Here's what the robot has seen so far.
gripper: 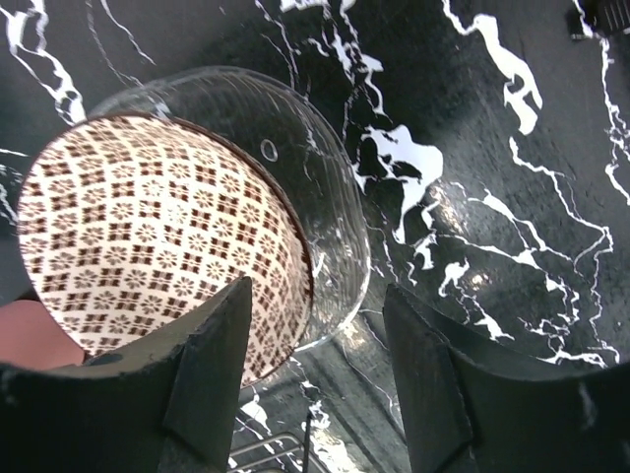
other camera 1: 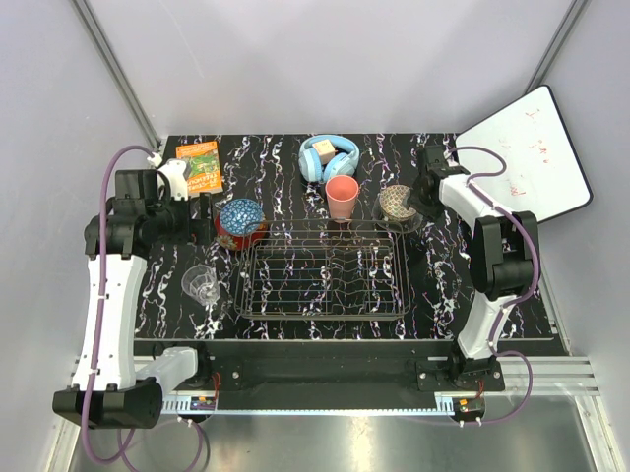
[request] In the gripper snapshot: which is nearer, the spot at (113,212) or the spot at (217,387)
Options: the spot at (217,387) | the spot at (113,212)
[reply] the spot at (217,387)
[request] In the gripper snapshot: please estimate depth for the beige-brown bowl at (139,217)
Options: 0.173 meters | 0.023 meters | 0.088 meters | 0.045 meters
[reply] 0.173 meters
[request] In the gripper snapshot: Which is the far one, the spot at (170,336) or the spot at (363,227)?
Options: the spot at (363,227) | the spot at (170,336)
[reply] the spot at (363,227)
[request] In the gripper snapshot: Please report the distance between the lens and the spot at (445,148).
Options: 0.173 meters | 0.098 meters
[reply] 0.173 meters
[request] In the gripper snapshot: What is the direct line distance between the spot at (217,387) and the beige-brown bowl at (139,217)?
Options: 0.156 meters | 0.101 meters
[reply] 0.101 meters
